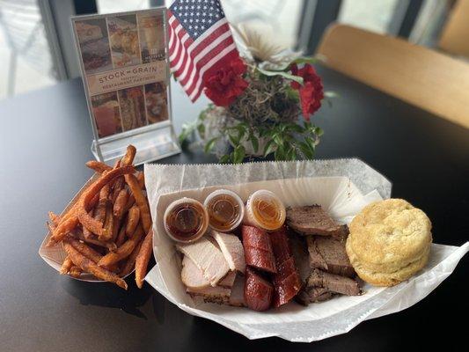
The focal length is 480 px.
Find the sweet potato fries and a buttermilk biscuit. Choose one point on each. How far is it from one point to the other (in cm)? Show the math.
Sweet potato fries: pixel (107, 224), depth ≈ 41.9 cm
Buttermilk biscuit: pixel (389, 242), depth ≈ 41.6 cm
Offset in the image plane ≈ 24.7 cm
Depth offset = 41.9 - 41.6 = 0.3 cm
Total distance = √(offset in the image plane² + depth offset²) = √(24.7² + 0.3²) = 24.7 cm
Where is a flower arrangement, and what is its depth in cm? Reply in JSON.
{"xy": [260, 105], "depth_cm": 53.6}
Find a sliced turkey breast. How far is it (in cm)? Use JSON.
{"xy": [206, 259], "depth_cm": 41.9}
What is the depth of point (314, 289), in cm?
42.6
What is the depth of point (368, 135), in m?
0.66
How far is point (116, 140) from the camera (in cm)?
54.5
